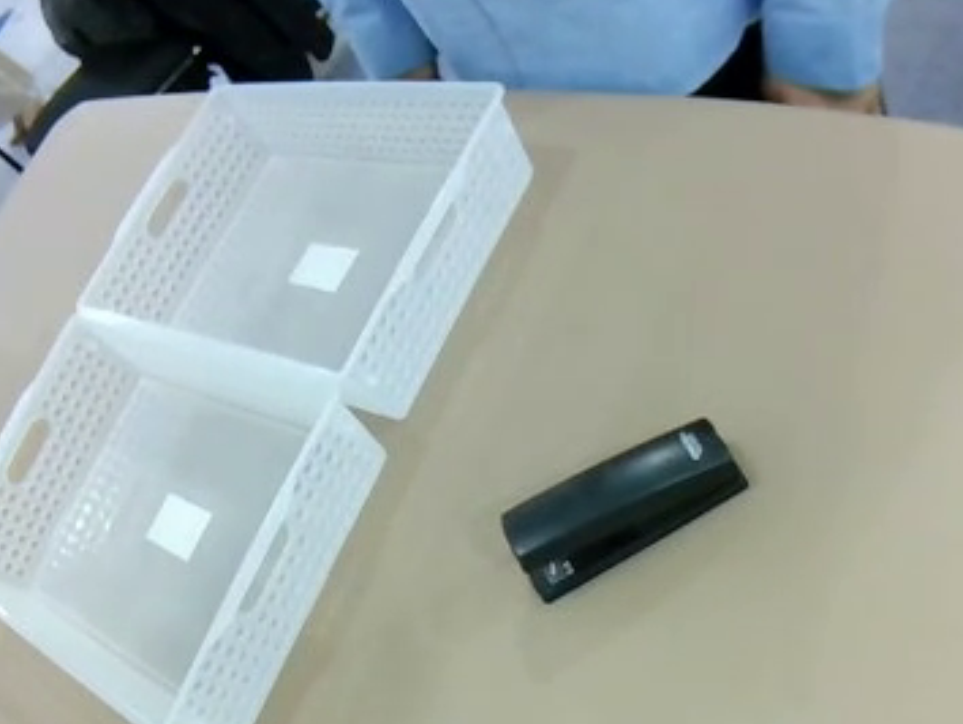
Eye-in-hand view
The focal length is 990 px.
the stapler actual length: 112 millimetres
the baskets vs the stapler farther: the baskets
